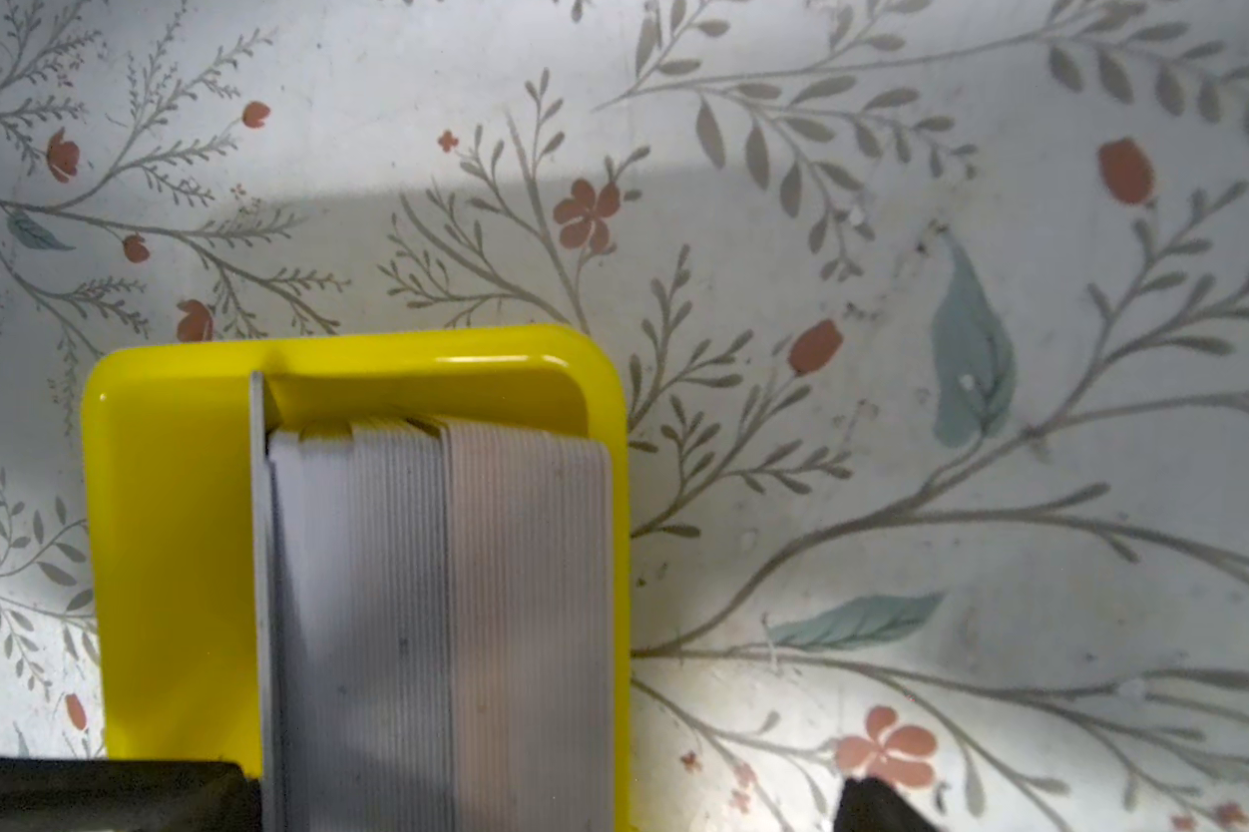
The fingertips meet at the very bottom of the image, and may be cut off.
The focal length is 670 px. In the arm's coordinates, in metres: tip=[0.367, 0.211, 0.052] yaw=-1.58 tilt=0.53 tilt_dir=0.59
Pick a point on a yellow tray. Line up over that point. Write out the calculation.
Yellow tray: at (132, 448)
Going straight down, the gripper lands at: (547, 815)
Offset right in the picture ~ -0.077 m
Offset up in the picture ~ 0.046 m
Picture right, in the arm's axes = (cos(yaw), sin(yaw)) = (cos(-1.58), sin(-1.58)) = (-0.009, -1.000)
Picture up, in the arm's axes = (-sin(yaw), cos(yaw)) = (1.000, -0.009)
Move = offset right * picture right + offset up * picture up = -0.077 * (-0.009, -1.000) + 0.046 * (1.000, -0.009) = (0.047, 0.077) m
Target = tip + move = (0.367, 0.211) + (0.047, 0.077) = (0.414, 0.288) m
Length of the move = sqrt(0.047**2 + 0.077**2) = 0.090 m
Lined up already (within 0.02 m)? 0.090 >= 0.02, so no
